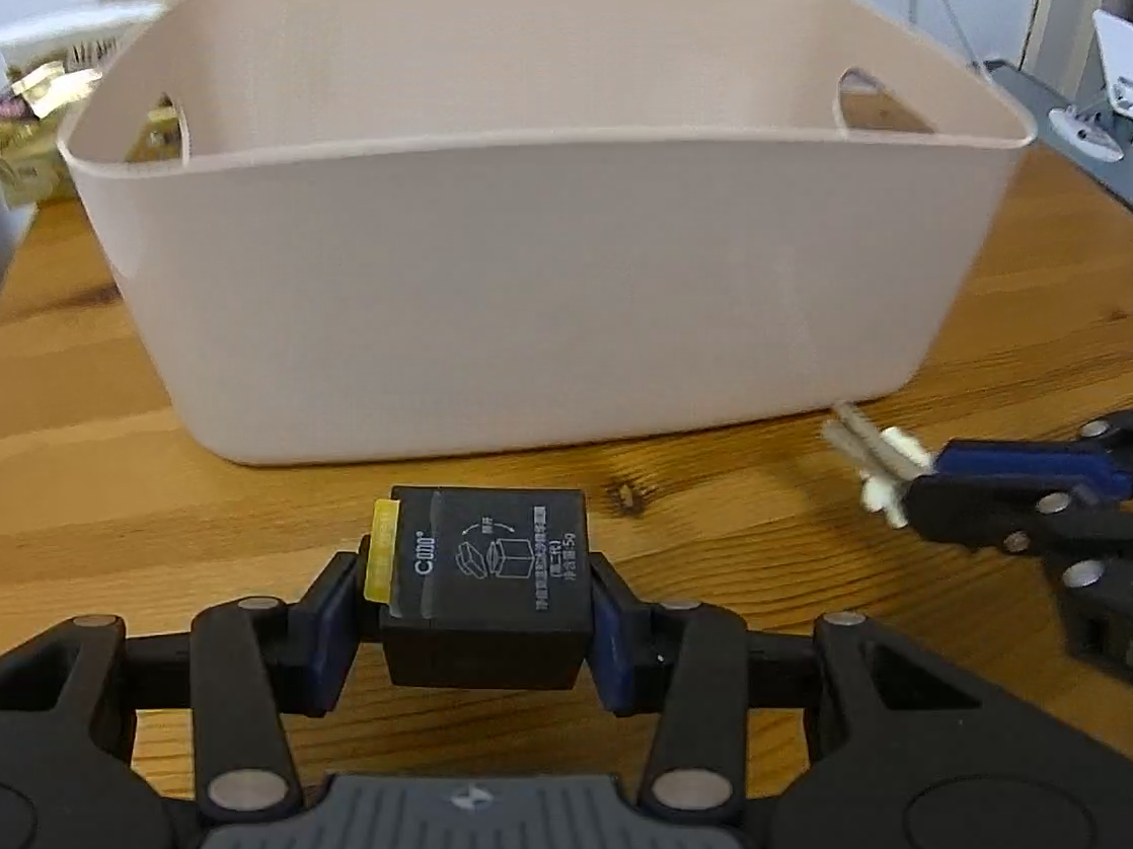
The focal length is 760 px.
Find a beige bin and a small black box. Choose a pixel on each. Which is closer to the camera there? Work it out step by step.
Beige bin: at (478, 201), depth ≈ 16.6 cm
Small black box: at (489, 603), depth ≈ 12.9 cm
Depths: 12.9 < 16.6
Closer: small black box
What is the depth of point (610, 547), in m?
0.225
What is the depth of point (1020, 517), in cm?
14.7
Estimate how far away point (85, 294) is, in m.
0.324
